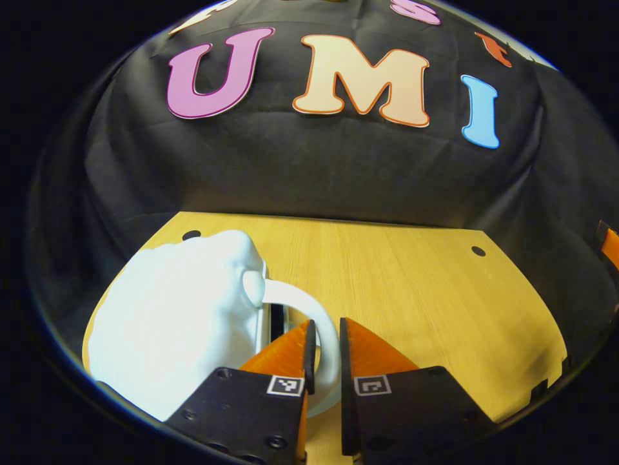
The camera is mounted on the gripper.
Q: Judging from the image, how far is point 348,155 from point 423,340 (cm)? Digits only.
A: 48.5
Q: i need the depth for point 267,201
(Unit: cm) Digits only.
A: 57.2
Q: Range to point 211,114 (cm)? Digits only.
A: 38.9
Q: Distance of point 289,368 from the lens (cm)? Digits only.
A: 7.7
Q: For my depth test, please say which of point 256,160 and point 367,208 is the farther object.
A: point 367,208
